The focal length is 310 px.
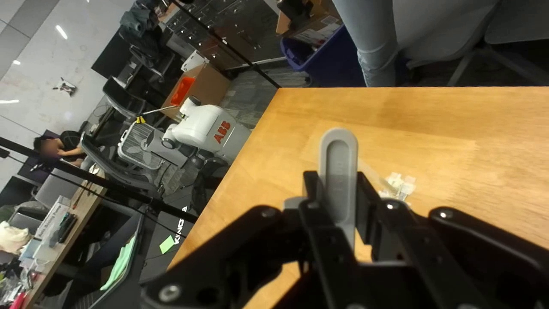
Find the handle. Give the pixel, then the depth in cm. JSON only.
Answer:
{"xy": [339, 147], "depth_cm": 15.8}

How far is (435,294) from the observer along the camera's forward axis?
75 millimetres

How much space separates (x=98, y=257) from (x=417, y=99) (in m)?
2.350

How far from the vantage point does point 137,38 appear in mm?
3872

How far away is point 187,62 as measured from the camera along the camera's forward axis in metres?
3.947

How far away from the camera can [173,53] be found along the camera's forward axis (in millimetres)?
4380

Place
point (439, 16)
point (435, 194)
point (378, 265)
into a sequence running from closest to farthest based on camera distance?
point (378, 265) → point (435, 194) → point (439, 16)

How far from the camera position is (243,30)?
2.305 meters

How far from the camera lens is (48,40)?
4.212 m

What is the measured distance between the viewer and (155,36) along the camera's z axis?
13.127 feet

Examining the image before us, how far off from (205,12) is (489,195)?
2.519 meters

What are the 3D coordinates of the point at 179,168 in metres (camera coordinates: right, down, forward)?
(-0.991, 0.128, 3.257)

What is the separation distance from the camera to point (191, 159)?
2182mm

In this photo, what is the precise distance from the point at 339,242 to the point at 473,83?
125.9cm

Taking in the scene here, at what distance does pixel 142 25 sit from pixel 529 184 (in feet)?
13.887

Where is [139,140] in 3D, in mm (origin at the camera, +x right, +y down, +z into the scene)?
(-1622, -191, 3752)

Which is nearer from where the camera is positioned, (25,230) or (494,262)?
(494,262)

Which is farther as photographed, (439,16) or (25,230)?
(25,230)
